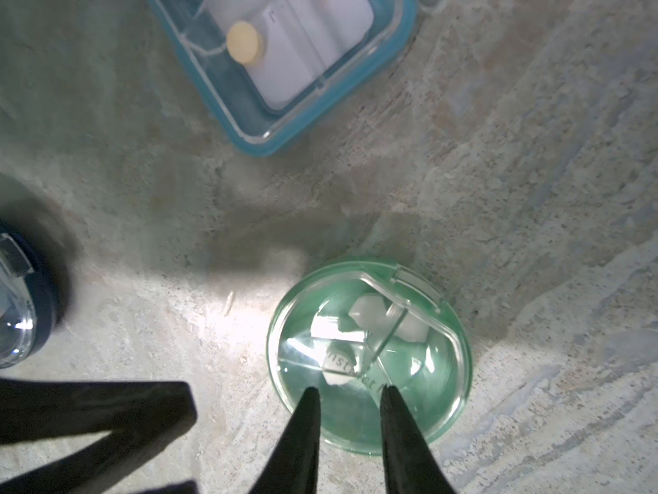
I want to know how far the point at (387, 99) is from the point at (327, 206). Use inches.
I get 1.7 in.
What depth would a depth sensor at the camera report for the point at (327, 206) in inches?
About 4.4 in from the camera.
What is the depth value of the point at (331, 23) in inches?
Roughly 3.8 in.
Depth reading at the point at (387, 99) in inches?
That's 3.9 in.
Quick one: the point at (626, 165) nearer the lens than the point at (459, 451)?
yes
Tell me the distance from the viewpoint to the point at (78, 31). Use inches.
Its depth is about 4.6 in.
